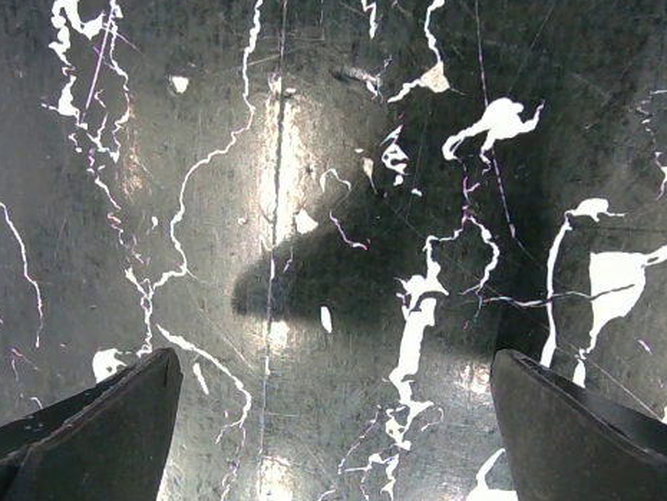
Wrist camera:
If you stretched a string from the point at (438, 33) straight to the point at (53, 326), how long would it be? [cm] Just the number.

15

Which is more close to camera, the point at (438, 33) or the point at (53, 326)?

point at (438, 33)

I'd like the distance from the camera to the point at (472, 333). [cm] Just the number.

15

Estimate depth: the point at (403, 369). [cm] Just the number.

16

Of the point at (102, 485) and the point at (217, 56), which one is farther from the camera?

point at (217, 56)

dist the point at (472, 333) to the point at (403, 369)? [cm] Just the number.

2

